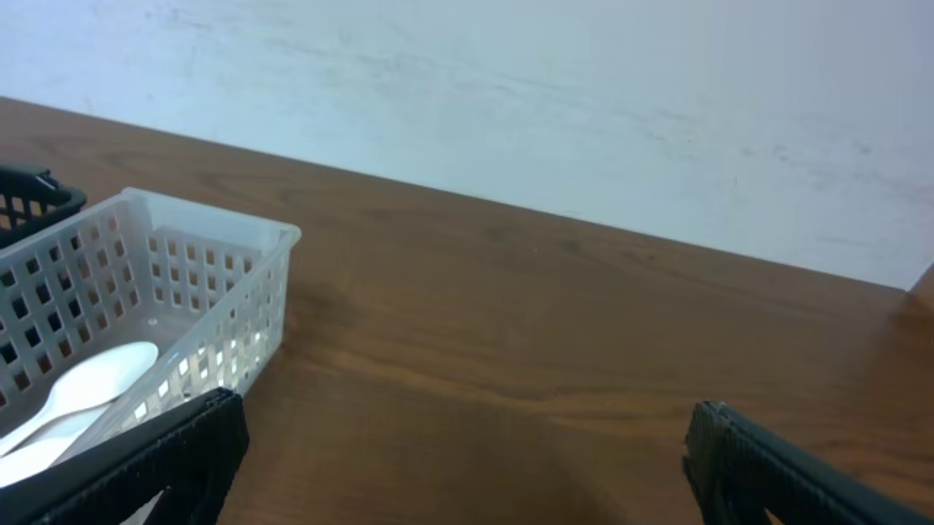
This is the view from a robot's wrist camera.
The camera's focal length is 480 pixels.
Is the gripper currently to the right of the white basket at (x=161, y=269), so that it must move left? Yes.
Please say if the black basket at (x=40, y=203) is on the left or right of the tool. Left.
In this wrist-cam shot, is the spoon at (x=98, y=379) right of the fingers? No.
Would moving the gripper 30 centimeters in its pointing direction leave it still before the white basket at (x=161, y=269)? No.
